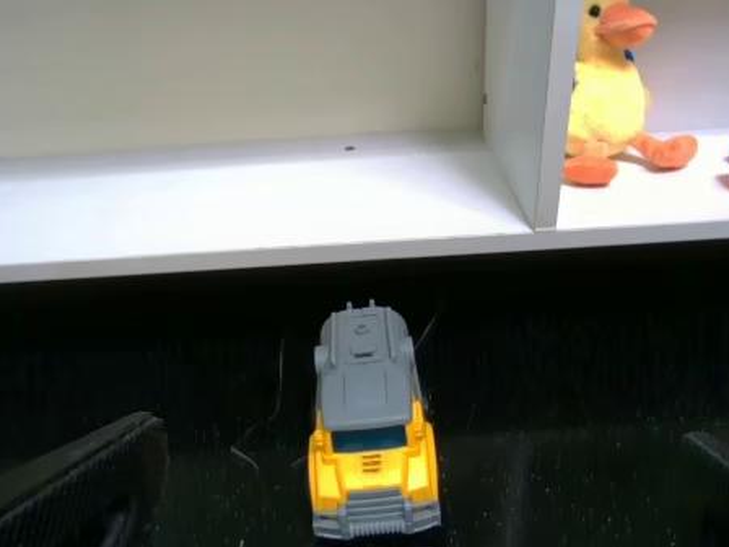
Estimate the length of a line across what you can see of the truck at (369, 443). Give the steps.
Physical size ~ 10.7 cm
Endpoints: (359, 309), (377, 534)
Size in the image = sqrt((377 - 359)**2 + (534 - 309)**2) = 226 px
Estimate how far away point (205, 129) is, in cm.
45.2
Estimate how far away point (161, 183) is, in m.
0.39
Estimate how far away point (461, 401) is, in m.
0.32
